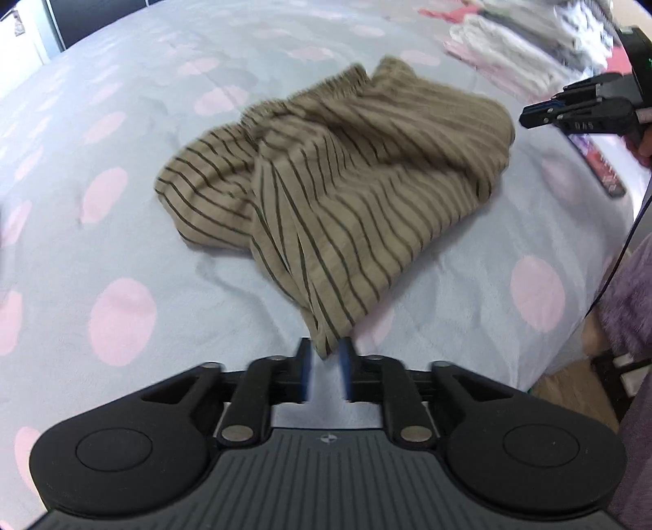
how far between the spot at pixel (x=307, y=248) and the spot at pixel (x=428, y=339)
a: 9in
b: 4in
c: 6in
b: 4in
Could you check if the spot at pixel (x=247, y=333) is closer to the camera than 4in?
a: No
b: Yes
a: No
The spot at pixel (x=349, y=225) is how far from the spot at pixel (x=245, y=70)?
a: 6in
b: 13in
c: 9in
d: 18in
b: 13in
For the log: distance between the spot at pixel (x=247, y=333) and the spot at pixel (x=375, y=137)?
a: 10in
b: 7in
b: 7in
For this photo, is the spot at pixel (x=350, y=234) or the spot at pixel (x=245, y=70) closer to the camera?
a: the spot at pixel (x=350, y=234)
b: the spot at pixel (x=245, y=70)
a: the spot at pixel (x=350, y=234)
